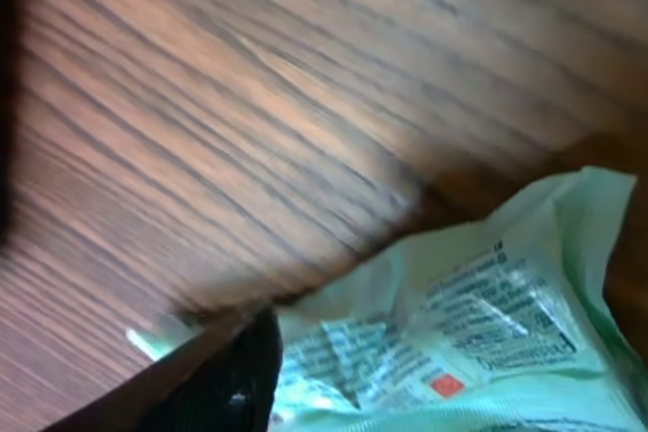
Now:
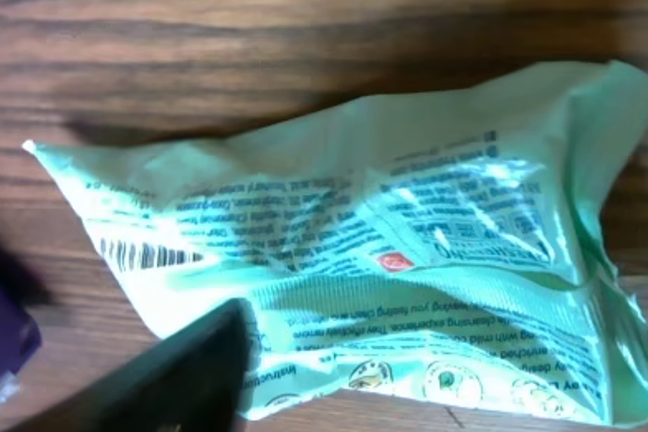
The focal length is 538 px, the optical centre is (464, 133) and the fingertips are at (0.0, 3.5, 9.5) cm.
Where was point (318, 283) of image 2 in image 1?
[386, 427]
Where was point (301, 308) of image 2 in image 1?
out of view
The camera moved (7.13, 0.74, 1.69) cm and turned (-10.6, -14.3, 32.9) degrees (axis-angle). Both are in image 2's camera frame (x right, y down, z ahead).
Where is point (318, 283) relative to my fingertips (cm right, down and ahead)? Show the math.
In image 1: (386, 427)
Lens distortion: small
Corrected for the turn = (386, 427) rotated by (10.6, 14.3, -32.9) degrees = (652, 278)
Disparity in x = 652 - 318 = 334 px
Pixels from centre = 652 - 464 = 188 px
Depth = (focal length * move right - pixels from centre * move ahead) / disparity = (538 * 7.13 - 188 * 1.69) / 334 = (3835.94 - 317.72) / 334 = 3518.22 / 334 = 10.5 cm
Right of the camera = (x - centre x) * depth / focal length = (318 - 464) * 10.5 / 538 = -2.8 cm
Down from the camera = (y - centre y) * depth / focal length = (283 - 133) * 10.5 / 538 = 2.9 cm
From the fingertips = (right, down, depth) - fingertips = (-2.8, 2.9, 10.5) - (0.0, 3.5, 9.5) = (-2.8, -0.6, 1.0) cm
Would closing now pinch that exact spot? maybe
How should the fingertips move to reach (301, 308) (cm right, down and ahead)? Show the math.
In image 1: out of view, so can't triangulate
Depth by eye ≈ 10.7 cm
Right of the camera = (x - centre x) * depth / focal length = (301 - 464) * 10.7 / 538 = -3.2 cm
Down from the camera = (y - centre y) * depth / focal length = (308 - 133) * 10.7 / 538 = 3.5 cm
From the fingertips = (right, down, depth) - fingertips = (-3.2, 3.5, 10.7) - (0.0, 3.5, 9.5) = (-3.2, 0.0, 1.2) cm
Would closing now pinch that exact spot? maybe
